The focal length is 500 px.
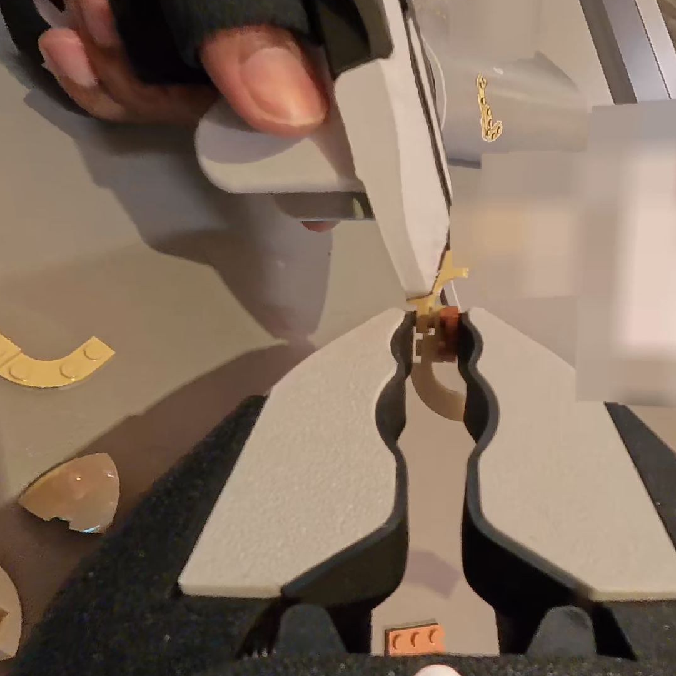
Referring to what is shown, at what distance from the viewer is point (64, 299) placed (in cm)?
17.8

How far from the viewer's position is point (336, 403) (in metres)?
0.095

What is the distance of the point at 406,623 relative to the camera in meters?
0.186

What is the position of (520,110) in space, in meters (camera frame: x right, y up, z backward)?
(0.103, 0.124, -0.262)

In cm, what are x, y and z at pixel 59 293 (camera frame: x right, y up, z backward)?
(-8.1, 1.3, -17.7)

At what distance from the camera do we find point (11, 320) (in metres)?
0.170

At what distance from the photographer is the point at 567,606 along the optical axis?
0.191 feet

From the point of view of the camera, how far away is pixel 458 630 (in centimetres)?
19.4

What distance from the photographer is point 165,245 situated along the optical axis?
0.647ft

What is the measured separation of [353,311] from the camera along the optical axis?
0.222 m

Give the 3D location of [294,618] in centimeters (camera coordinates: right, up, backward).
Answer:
(-0.4, -3.3, -6.0)

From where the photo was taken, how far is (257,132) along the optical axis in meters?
0.136
